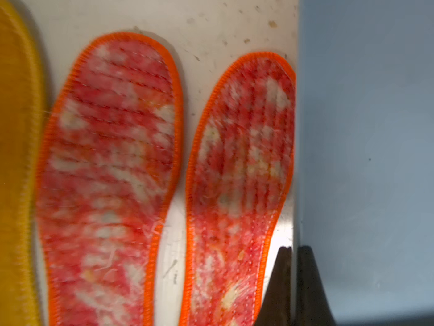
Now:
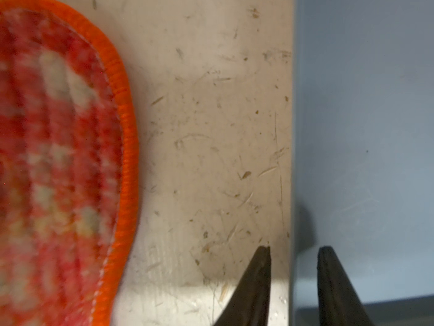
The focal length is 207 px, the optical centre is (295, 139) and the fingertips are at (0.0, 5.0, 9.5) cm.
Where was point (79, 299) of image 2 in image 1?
[264, 214]
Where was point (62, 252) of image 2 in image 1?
[260, 185]
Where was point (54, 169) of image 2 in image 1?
[263, 139]
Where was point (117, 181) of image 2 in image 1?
[290, 149]
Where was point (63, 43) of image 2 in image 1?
[278, 75]
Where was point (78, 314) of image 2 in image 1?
[261, 223]
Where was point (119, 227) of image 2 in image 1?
[289, 175]
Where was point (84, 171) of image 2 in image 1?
[278, 142]
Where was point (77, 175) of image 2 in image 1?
[274, 143]
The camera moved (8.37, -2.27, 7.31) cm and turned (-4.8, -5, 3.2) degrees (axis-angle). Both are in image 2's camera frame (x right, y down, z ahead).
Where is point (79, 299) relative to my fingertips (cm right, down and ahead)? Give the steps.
Match in image 1: (264, 214)
Lens distortion: small
Corrected for the turn = (264, 214) rotated by (4.8, 5, -3.2) degrees = (286, 195)
Disparity in x = 286 - 79 = 207 px
Pixels from centre = 286 - 295 = -9 px
Depth = (focal length · move right - pixels from centre · move ahead) / disparity = (207 · 8.37 - (-9) · 7.31) / 207 = (1732.59 - (-65.79)) / 207 = 1798.38 / 207 = 8.7 cm
Right of the camera ≈ -9.1 cm
Down from the camera ≈ 6.3 cm
Offset = (right, down, depth) - fingertips = (-9.1, 6.3, 8.7) - (0.0, 5.0, 9.5) = (-9.1, 1.3, -0.8) cm
Is that point where the fingertips would close? no
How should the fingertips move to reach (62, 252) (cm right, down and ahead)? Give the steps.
Match in image 1: (260, 185)
Lens distortion: small
Corrected for the turn = (260, 185) rotated by (4.8, 5, -3.2) degrees = (281, 168)
Disparity in x = 281 - 62 = 219 px
Pixels from centre = 281 - 295 = -14 px
Depth = (focal length · move right - pixels from centre · move ahead) / disparity = (207 · 8.37 - (-14) · 7.31) / 219 = (1732.59 - (-102.34)) / 219 = 1834.93 / 219 = 8.4 cm
Right of the camera ≈ -9.5 cm
Down from the camera ≈ 4.3 cm
Offset = (right, down, depth) - fingertips = (-9.5, 4.3, 8.4) - (0.0, 5.0, 9.5) = (-9.5, -0.7, -1.1) cm
Is that point where the fingertips would close? no
